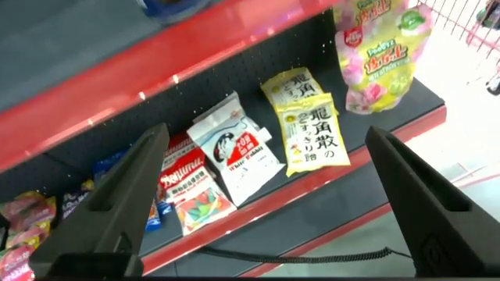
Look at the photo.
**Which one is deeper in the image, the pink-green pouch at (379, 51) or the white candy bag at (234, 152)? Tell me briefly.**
Looks like the white candy bag.

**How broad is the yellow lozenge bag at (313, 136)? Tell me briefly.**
Probably around 12.2 cm.

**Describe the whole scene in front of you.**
Your two black gripper fingers reach toward a dark shelf with red edging, seen at a tilt. Colourful packets, including yellow, white, red and pink ones, are lined up on it. A black cable runs below the shelf, and part of a wire rack shows at the upper right.

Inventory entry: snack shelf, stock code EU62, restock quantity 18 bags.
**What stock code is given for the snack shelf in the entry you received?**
The stock code for the snack shelf is EU62.

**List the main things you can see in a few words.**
Packaged bags, red-edged dark shelves, black gripper fingers, a black cable

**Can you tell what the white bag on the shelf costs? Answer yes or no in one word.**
No

